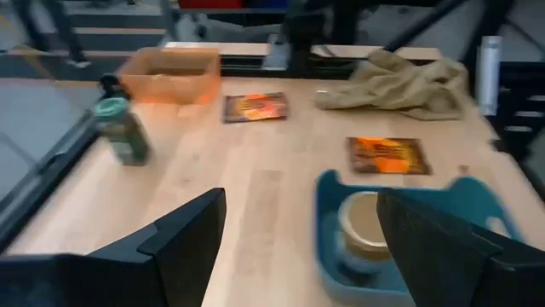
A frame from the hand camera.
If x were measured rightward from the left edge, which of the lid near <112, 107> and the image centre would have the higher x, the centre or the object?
the centre
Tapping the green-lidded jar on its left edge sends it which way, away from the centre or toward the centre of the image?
toward the centre
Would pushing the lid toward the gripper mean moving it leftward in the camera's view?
no
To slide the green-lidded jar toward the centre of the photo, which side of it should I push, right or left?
left
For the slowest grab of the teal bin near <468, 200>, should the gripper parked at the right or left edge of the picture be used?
left
